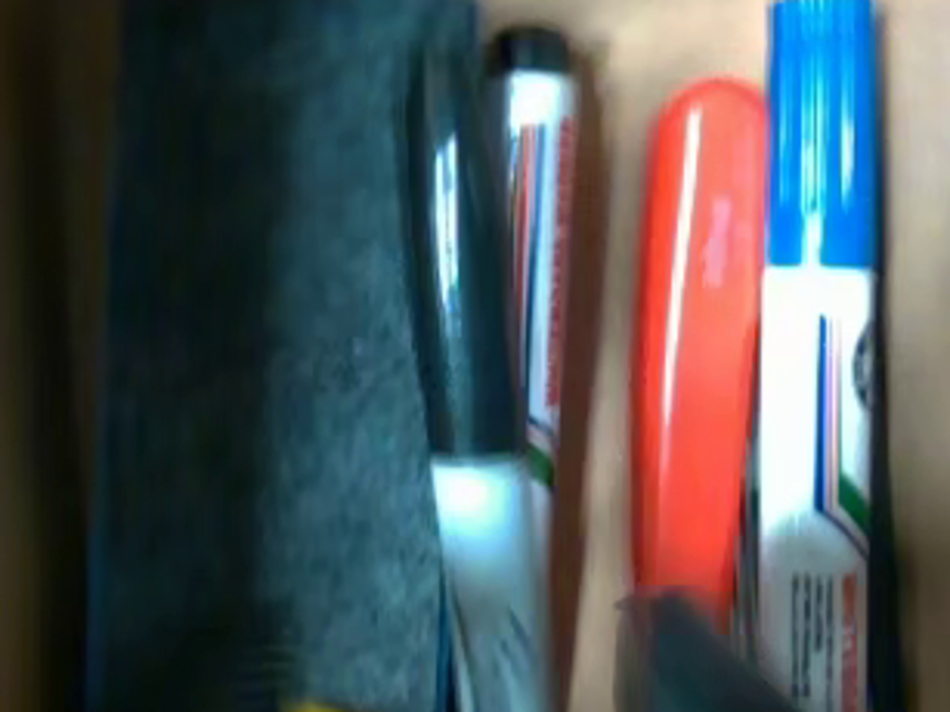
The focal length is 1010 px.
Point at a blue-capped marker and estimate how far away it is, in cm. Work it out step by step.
Pixel: (815, 351)
Endpoints: (759, 372), (874, 375)
Apparent size = sqrt((874 - 759)^2 + (375 - 372)^2) = 115 px
Physical size: about 1.6 cm
Distance from the camera = focal length * physical size / apparent size = 1010 * 1.6 / 115 = 14.1 cm
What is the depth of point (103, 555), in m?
0.14
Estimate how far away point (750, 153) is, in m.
0.15
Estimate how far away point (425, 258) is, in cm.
14.1
